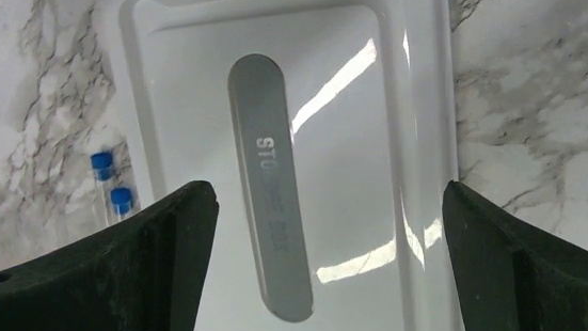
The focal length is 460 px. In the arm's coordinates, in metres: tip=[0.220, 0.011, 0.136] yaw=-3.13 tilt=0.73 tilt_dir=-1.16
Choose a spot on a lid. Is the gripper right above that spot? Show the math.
Lid: at (273, 37)
Going straight down, the gripper lands at: (402, 130)
Error right in the image ≈ -0.072 m
Error up in the image ≈ 0.049 m
Image right, in the arm's axes = (cos(yaw), sin(yaw)) = (cos(-3.13), sin(-3.13)) = (-1.000, -0.012)
Image up, in the arm's axes = (-sin(yaw), cos(yaw)) = (0.012, -1.000)
Move = error right × image right + error up × image up = -0.072 × (-1.000, -0.012) + 0.049 × (0.012, -1.000) = (0.073, -0.048) m
New position = tip + move = (0.220, 0.011) + (0.073, -0.048) = (0.293, -0.037) m
Distance to move = √(0.073² + (-0.048)²) = 0.087 m
Lined up (within 0.02 m)? 0.087 ≥ 0.02, so no
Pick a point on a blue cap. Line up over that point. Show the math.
Blue cap: at (120, 195)
Going straight down, the gripper lands at: (402, 130)
Error right in the image ≈ -0.206 m
Error up in the image ≈ -0.061 m
Image right, in the arm's axes = (cos(yaw), sin(yaw)) = (cos(-3.13), sin(-3.13)) = (-1.000, -0.012)
Image up, in the arm's axes = (-sin(yaw), cos(yaw)) = (0.012, -1.000)
Move = error right × image right + error up × image up = -0.206 × (-1.000, -0.012) + (-0.061) × (0.012, -1.000) = (0.205, 0.063) m
New position = tip + move = (0.220, 0.011) + (0.205, 0.063) = (0.425, 0.074) m
Distance to move = √(0.205² + 0.063²) = 0.214 m
Lined up to begin with (within 0.02 m)? 0.214 ≥ 0.02, so no
